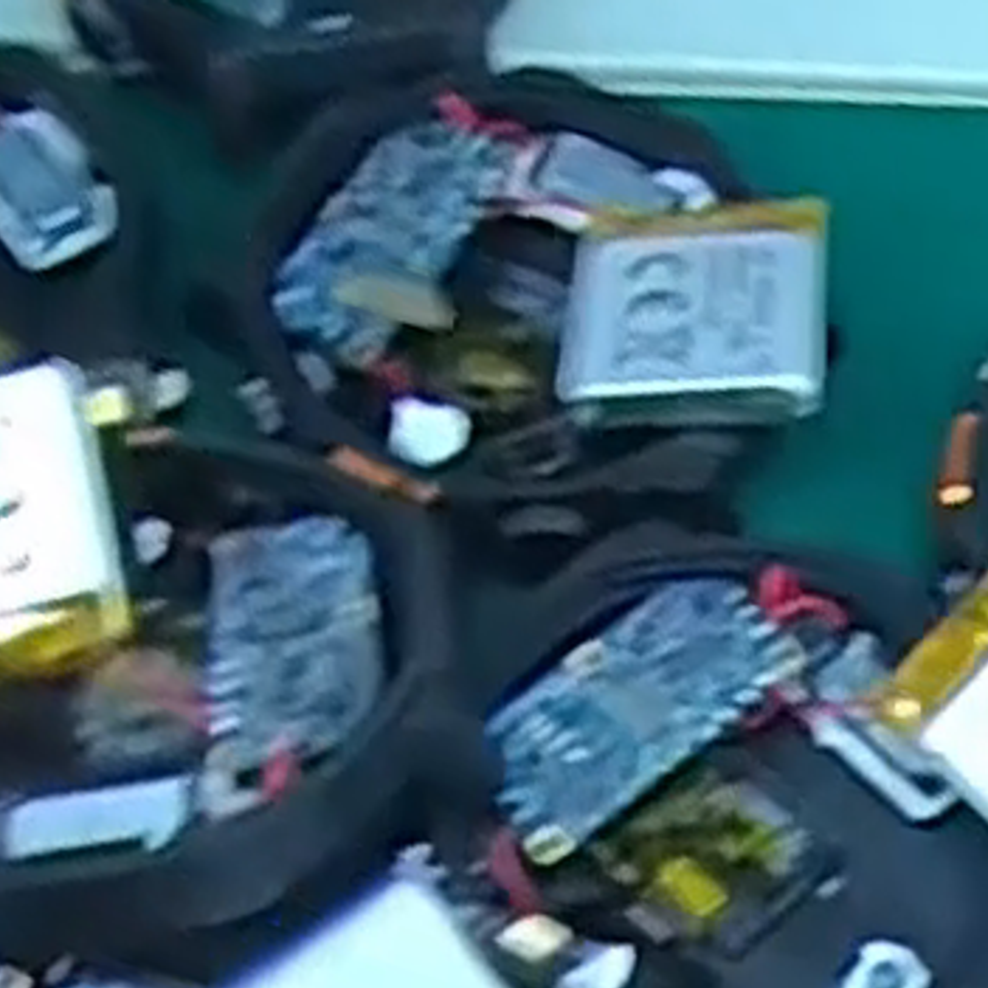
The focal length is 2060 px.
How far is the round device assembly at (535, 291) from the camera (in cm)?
18.2
